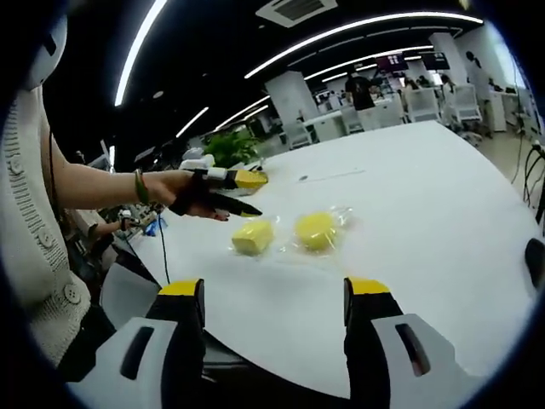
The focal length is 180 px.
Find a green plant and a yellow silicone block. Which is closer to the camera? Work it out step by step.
Green plant: pixel (232, 148), depth ~ 90.2 cm
Yellow silicone block: pixel (252, 239), depth ~ 39.1 cm
Compare the depths: 39.1 < 90.2
Closer: yellow silicone block
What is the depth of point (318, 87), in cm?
494.6
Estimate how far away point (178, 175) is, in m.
0.298
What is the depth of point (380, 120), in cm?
228.1
